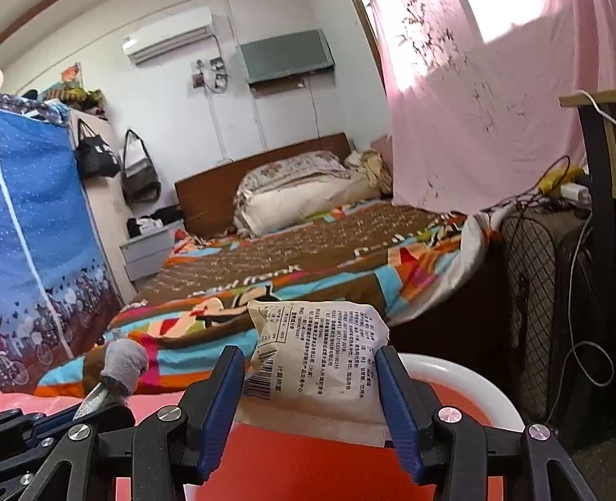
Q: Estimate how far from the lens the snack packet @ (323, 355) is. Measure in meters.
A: 0.108
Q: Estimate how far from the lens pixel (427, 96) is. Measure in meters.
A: 1.234
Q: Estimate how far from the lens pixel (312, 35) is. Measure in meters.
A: 2.232
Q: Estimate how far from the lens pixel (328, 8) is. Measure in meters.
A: 1.911
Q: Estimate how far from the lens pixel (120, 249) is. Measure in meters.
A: 1.996
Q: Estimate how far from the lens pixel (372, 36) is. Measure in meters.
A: 1.513
